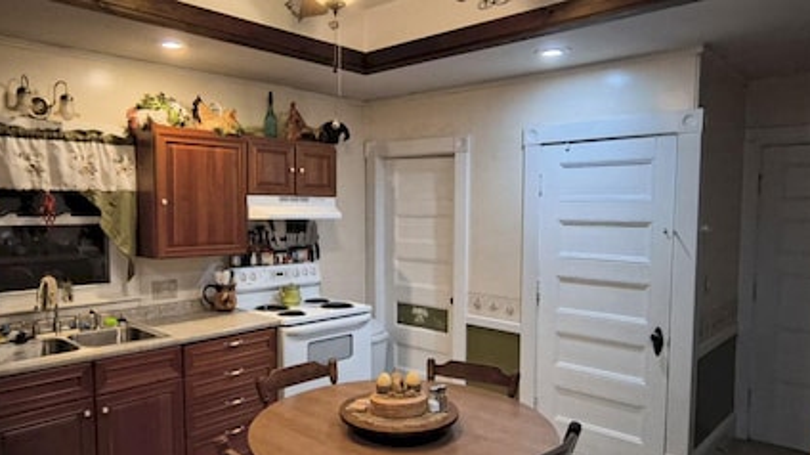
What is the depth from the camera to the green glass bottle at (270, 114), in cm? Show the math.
Edges: (270, 91), (270, 137)
Physical size across the line of sight ≈ 29.6 cm
Size in the image = 137 − 91 = 46 px
Focal length ≈ 620 px
Distance = focal length × physical size / size in the image = 620 × 29.6 / 46 = 399.0 cm
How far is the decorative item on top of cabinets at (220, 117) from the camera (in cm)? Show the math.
Edges: (191, 114), (242, 125)
Physical size across the line of sight ≈ 30.2 cm
Size in the image = √((242 − 191)² + (125 − 114)²) = 52 px
Distance = focal length × physical size / size in the image = 620 × 30.2 / 52 = 360.1 cm
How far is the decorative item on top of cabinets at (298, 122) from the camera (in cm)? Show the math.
Edges: (293, 101), (293, 140)
Physical size across the line of sight ≈ 25.4 cm
Size in the image = 140 − 101 = 39 px
Distance = focal length × physical size / size in the image = 620 × 25.4 / 39 = 403.8 cm
